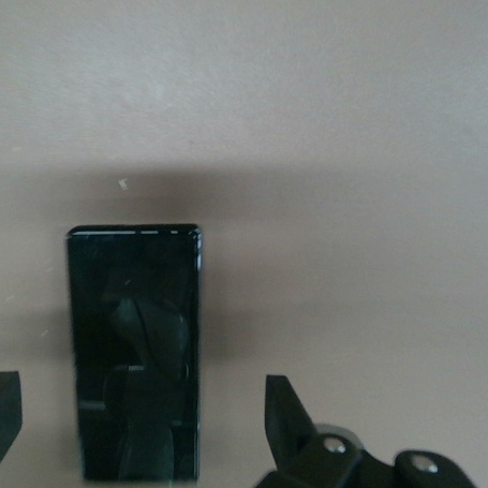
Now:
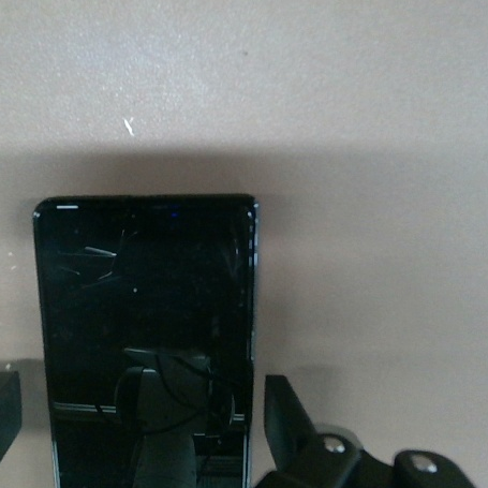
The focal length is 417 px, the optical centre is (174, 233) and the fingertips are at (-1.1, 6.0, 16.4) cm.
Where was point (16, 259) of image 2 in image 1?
[50, 252]
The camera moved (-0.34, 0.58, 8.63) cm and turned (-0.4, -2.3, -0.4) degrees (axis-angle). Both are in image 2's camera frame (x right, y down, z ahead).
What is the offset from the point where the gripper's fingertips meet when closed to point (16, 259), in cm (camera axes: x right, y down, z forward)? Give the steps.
In image 1: (50, 252)
Lens distortion: small
Corrected for the turn = (50, 252) rotated by (0.4, 2.3, 0.4) degrees = (68, 248)
Shift in x = 68 - 16 = 52 px
Pixels from centre = 68 - 174 = -106 px
Depth = (focal length × move right - pixels from centre × move ahead) / shift = (417 × (-0.34) - (-106) × 8.63) / 52 = (-141.78 - (-914.78)) / 52 = 773 / 52 = 14.9 cm
Right of the camera = (x - centre x) × depth / focal length = (16 - 174) × 14.9 / 417 = -5.6 cm
Down from the camera = (y - centre y) × depth / focal length = (259 - 233) × 14.9 / 417 = 0.9 cm
From the fingertips = (right, down, depth) - fingertips = (-5.6, 0.9, 14.9) - (-1.1, 6.0, 16.4) = (-4.5, -5.1, -1.5) cm
Between the fingers? no
